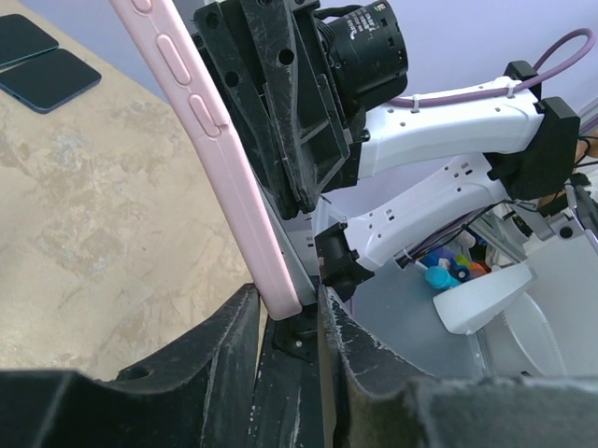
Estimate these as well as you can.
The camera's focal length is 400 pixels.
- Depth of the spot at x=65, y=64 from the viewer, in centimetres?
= 61.3
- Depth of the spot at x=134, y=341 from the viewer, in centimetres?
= 43.5
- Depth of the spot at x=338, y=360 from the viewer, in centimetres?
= 8.1
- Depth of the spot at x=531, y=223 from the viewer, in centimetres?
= 82.2
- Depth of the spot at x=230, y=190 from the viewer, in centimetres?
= 11.6
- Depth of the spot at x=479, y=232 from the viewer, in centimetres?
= 135.5
